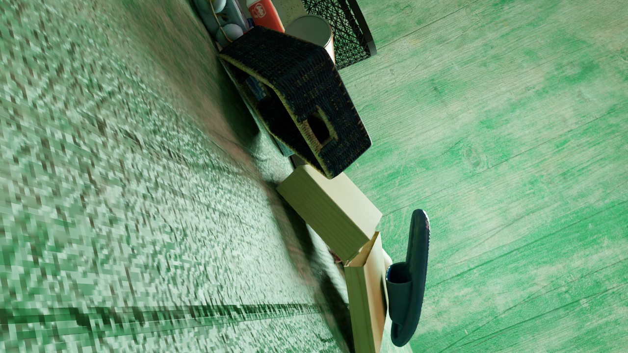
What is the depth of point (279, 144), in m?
0.702
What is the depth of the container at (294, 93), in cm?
55.4
